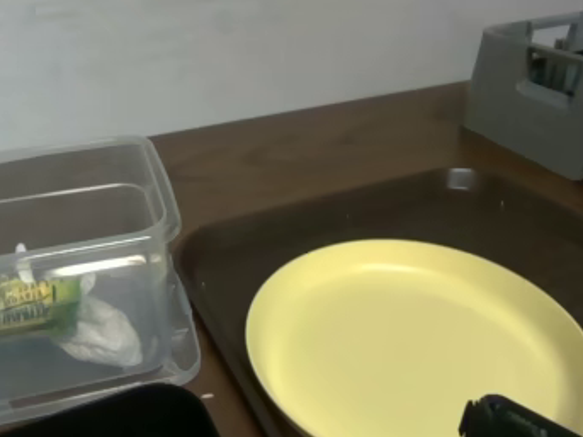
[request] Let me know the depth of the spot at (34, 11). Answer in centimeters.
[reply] 49.9 cm
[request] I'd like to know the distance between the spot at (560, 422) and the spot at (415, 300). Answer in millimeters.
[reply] 109 mm
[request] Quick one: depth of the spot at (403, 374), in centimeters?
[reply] 31.9 cm
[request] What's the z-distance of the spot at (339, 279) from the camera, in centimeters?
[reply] 38.2 cm
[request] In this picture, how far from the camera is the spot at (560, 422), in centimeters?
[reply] 29.1 cm
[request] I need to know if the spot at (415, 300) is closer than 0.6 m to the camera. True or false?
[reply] true
